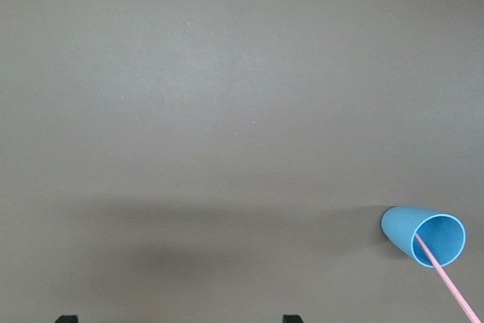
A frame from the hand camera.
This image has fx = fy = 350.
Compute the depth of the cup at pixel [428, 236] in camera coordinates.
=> 0.534 m
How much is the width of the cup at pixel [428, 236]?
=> 0.075 m
